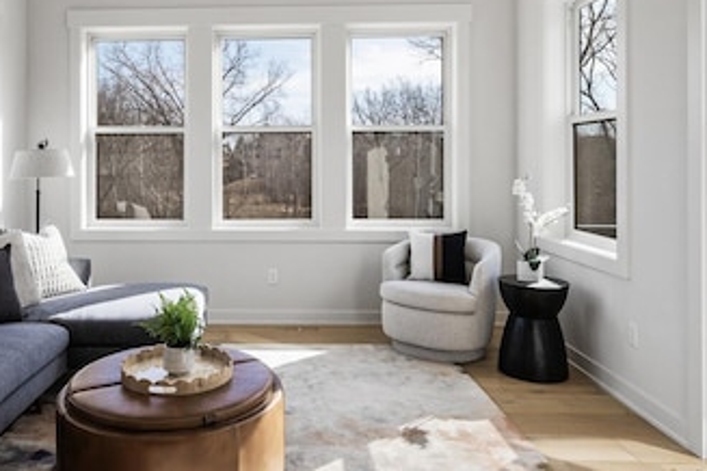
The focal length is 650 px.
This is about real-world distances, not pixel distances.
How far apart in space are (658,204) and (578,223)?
1.07 metres

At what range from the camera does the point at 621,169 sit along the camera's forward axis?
358cm

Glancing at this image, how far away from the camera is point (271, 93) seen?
16.1ft

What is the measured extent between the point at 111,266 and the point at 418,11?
9.77 feet

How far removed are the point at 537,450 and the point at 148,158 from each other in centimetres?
333

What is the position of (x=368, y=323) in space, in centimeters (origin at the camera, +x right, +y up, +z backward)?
(8, -63, -499)

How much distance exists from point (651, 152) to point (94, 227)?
3.70 meters

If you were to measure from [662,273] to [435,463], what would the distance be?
4.65 feet

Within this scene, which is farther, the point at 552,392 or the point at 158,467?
the point at 552,392

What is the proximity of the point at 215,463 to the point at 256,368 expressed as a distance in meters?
0.55

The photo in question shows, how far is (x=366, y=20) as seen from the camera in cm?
474

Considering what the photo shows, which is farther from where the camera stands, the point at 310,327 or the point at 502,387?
the point at 310,327

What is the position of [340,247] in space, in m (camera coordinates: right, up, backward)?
(-0.12, -0.07, -4.92)

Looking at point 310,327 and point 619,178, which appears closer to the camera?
point 619,178

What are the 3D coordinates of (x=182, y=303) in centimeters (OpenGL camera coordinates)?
(-64, -24, -236)

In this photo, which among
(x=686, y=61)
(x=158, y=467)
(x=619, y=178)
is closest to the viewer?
(x=158, y=467)

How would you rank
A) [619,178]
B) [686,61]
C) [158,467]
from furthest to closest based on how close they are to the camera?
[619,178]
[686,61]
[158,467]

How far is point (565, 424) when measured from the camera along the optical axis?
3336mm

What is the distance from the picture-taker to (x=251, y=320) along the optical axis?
4.88 meters

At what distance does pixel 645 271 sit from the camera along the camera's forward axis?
3.45 meters

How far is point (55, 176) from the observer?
155 inches

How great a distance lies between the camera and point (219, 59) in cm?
481

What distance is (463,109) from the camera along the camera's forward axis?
491 centimetres
